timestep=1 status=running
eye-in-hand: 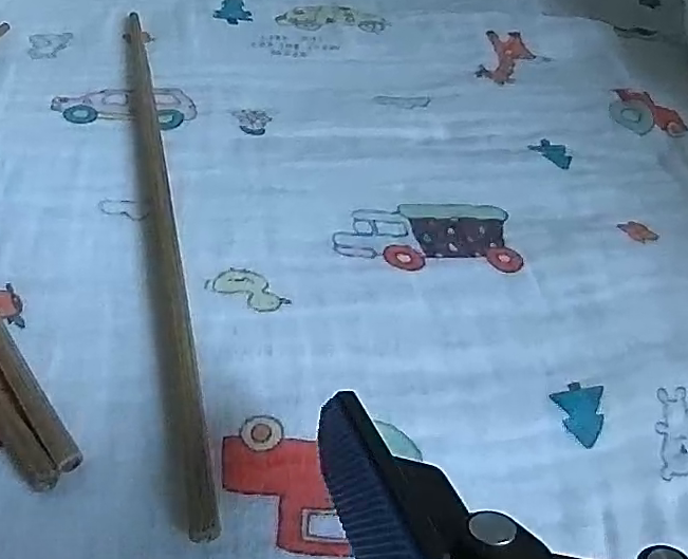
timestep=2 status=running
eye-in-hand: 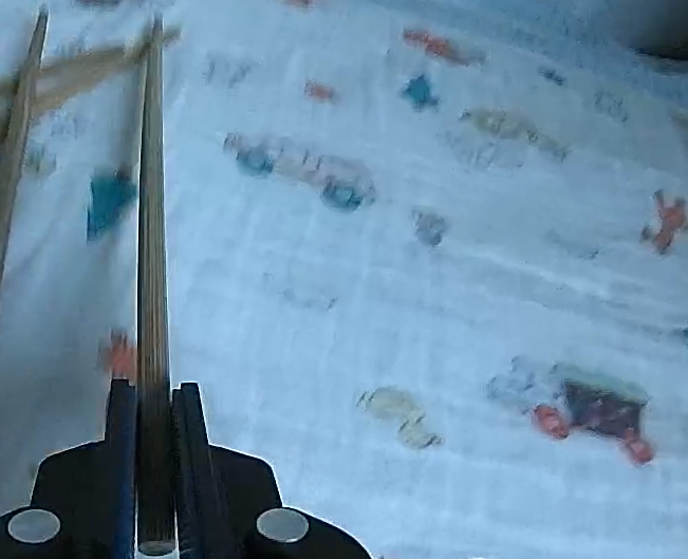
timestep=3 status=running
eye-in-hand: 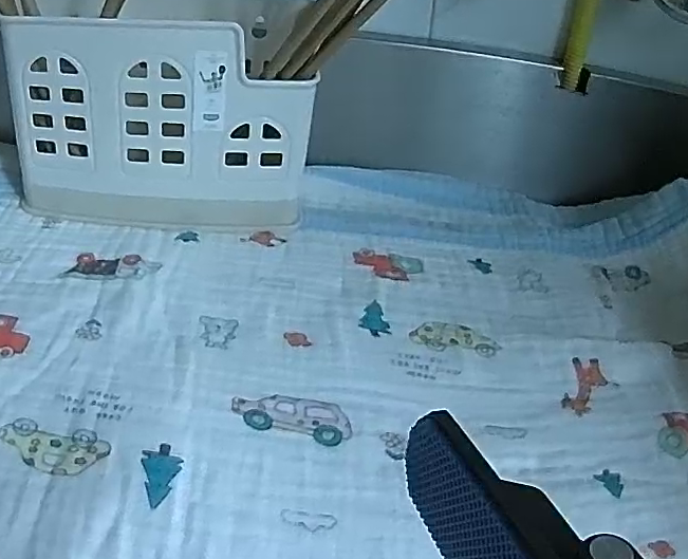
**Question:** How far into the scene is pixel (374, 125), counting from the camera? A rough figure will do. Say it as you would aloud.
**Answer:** forty-nine centimetres

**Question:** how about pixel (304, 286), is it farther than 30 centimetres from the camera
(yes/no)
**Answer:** yes

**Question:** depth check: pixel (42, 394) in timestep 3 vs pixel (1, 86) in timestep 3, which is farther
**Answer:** pixel (1, 86) in timestep 3

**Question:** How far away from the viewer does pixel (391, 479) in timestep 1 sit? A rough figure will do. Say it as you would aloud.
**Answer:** nine centimetres

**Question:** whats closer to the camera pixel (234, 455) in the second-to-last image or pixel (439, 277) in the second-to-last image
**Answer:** pixel (234, 455) in the second-to-last image

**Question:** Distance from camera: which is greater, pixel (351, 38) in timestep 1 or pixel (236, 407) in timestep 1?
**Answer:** pixel (351, 38) in timestep 1

